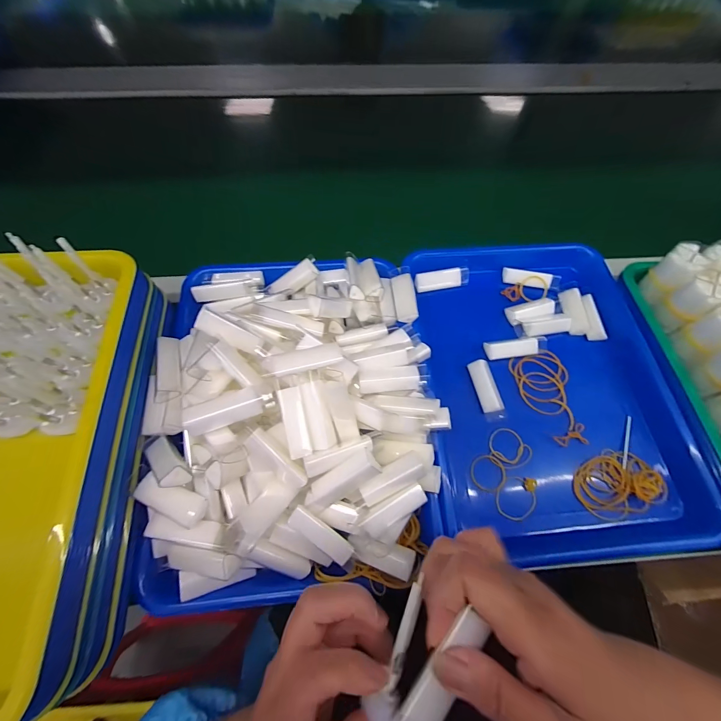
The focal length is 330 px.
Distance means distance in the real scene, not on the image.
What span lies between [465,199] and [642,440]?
0.57 m

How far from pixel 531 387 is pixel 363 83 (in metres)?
1.65

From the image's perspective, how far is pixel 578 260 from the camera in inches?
16.00

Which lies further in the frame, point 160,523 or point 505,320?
point 505,320

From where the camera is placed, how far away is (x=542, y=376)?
35.8 cm

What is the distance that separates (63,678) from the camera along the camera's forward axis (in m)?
0.20

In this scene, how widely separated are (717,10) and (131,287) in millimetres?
1702

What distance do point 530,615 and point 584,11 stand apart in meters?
1.38

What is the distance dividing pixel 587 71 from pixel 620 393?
741 mm

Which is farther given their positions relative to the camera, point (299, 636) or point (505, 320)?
point (505, 320)

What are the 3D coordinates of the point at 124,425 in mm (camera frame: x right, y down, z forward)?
(-190, 52, 266)

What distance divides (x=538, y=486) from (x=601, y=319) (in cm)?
21.4

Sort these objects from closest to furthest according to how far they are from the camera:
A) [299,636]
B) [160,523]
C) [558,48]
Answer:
[299,636] → [160,523] → [558,48]

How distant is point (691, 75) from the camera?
0.61 metres

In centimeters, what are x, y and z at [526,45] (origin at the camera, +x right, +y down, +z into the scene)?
(53.2, -100.9, 105.7)

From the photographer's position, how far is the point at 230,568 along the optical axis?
0.24 m

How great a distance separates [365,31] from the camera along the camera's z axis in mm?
1257

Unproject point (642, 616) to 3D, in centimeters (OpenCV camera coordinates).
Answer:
(28.1, 25.5, 32.9)

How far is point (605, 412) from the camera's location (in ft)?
1.16

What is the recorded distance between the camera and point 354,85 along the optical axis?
1449 mm

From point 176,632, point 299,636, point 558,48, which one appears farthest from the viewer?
point 558,48

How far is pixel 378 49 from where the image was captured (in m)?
1.30

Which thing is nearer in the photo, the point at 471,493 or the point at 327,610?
the point at 327,610
